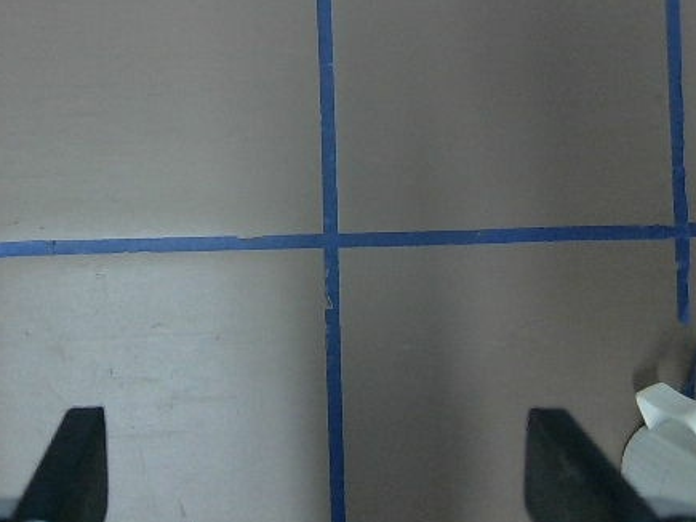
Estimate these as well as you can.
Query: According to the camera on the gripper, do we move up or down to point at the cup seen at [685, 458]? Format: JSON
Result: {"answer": "down"}
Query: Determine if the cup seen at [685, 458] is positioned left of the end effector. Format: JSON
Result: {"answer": false}
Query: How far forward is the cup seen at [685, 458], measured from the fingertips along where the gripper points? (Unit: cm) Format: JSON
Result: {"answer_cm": 26.4}
